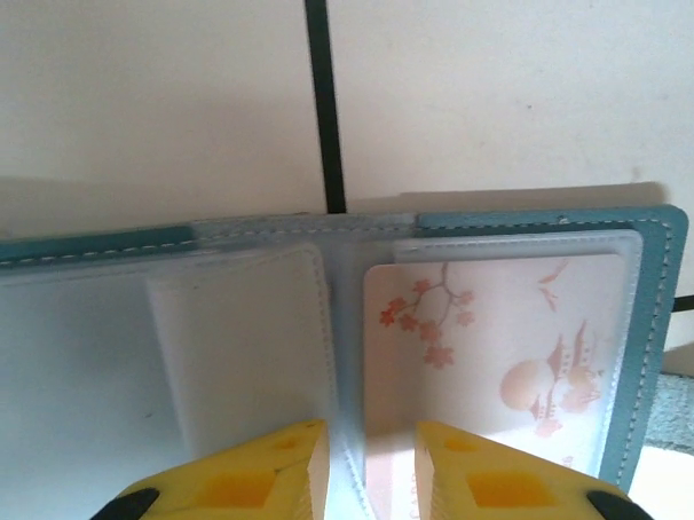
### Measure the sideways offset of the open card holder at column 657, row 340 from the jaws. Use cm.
About 6.7 centimetres to the right.

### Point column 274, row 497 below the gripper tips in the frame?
Yes.

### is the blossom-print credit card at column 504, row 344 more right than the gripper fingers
yes

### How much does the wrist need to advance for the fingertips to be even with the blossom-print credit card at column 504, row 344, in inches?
Roughly 0.5 inches.

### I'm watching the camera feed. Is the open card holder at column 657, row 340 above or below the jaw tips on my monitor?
In the image, the open card holder at column 657, row 340 is above the jaw tips.

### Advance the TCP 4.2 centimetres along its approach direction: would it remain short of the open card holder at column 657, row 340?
no

